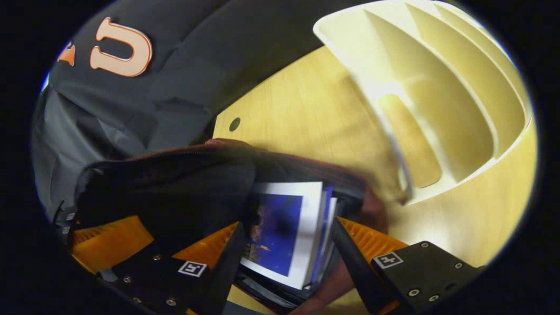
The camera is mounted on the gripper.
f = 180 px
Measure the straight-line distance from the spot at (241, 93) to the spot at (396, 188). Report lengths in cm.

Looks like 56.6 cm.

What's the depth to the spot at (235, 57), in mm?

Roughly 394 mm from the viewpoint.

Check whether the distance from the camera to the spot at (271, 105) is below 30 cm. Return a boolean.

false

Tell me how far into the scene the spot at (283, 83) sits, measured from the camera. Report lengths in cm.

I'd estimate 45.1 cm.

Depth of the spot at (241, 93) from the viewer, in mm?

Roughly 564 mm from the viewpoint.

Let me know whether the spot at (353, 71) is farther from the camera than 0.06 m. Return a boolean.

true

